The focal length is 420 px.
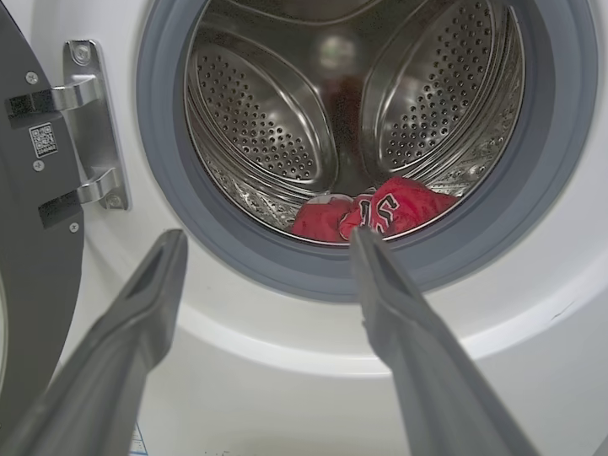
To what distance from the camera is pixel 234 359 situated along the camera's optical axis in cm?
43.7

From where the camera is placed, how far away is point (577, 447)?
1.590 ft

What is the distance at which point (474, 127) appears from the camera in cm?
71.1

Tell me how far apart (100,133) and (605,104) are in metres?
0.38

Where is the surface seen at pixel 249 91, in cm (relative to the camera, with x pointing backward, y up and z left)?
(-69.6, 23.1, 9.4)

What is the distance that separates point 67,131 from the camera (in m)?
0.29

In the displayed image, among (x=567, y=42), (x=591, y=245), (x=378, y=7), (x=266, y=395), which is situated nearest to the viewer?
(x=567, y=42)

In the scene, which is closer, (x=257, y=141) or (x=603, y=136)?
(x=603, y=136)

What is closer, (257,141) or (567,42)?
(567,42)

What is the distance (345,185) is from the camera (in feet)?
2.52

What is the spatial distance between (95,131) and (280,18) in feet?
1.31

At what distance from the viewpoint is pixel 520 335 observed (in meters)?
0.40

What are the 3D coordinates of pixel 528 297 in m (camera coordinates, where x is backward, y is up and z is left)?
(-0.397, -0.063, -0.204)

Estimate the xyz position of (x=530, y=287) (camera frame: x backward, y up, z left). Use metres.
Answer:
(-0.392, -0.054, -0.204)

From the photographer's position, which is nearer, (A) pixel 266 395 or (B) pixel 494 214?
(B) pixel 494 214

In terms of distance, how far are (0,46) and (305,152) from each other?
54.6 centimetres

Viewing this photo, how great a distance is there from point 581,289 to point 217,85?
0.58 metres

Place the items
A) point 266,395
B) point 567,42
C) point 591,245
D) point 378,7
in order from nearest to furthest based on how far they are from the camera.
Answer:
point 567,42 < point 591,245 < point 266,395 < point 378,7

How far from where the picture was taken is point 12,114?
250 mm

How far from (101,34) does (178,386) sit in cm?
36.4

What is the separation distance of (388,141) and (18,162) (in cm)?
59.0

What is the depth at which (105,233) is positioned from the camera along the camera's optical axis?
380 mm

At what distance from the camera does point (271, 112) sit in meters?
0.71
